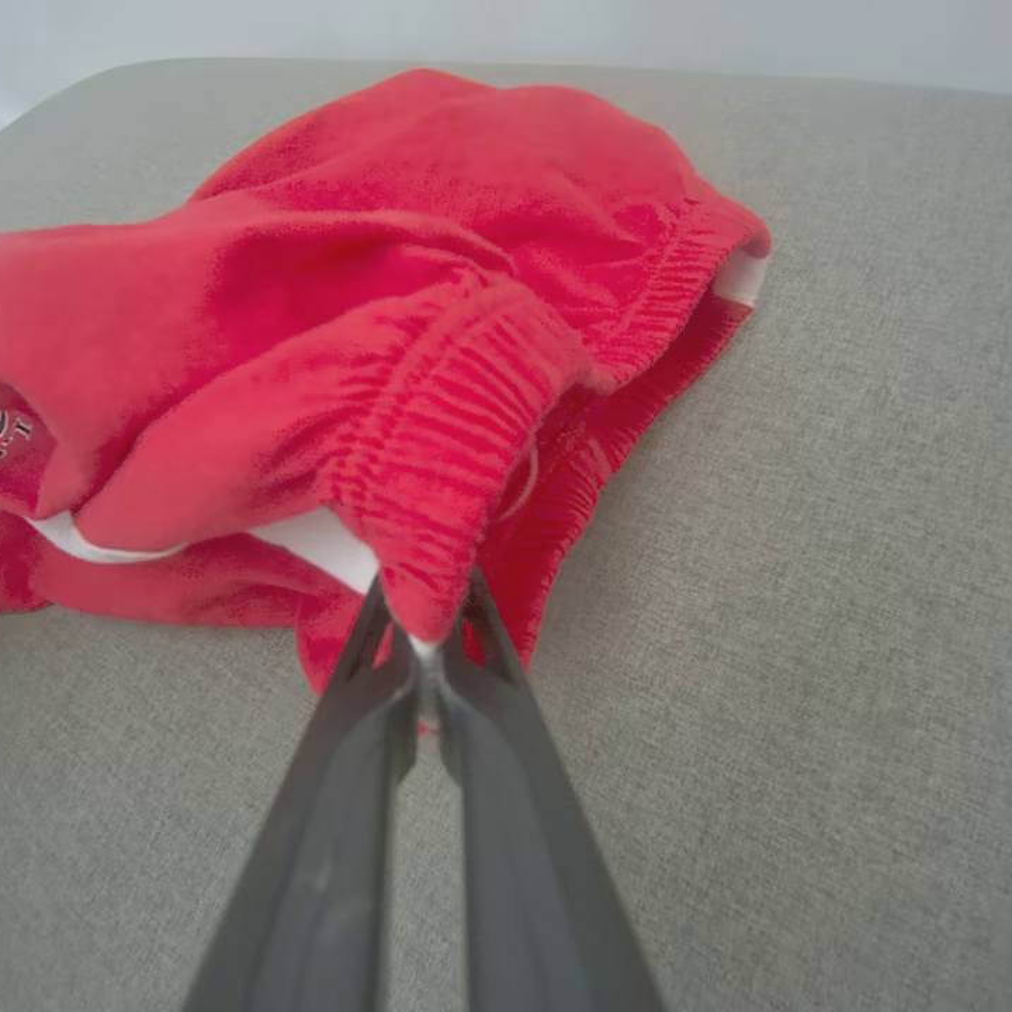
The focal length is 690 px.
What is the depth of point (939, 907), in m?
0.130
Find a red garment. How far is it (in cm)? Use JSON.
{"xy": [385, 264], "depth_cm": 15.2}
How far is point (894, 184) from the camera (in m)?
0.233
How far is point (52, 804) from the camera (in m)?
0.196
